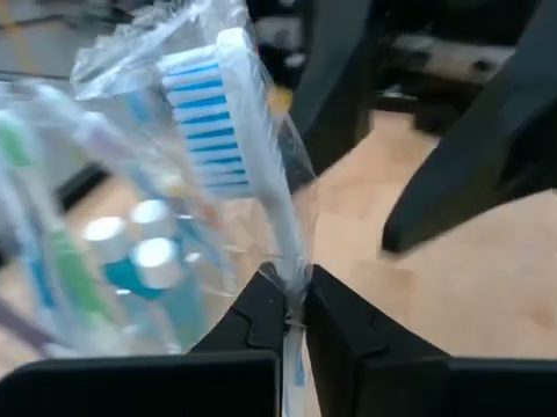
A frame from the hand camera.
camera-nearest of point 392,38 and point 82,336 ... point 392,38
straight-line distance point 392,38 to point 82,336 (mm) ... 199
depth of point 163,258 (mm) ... 198
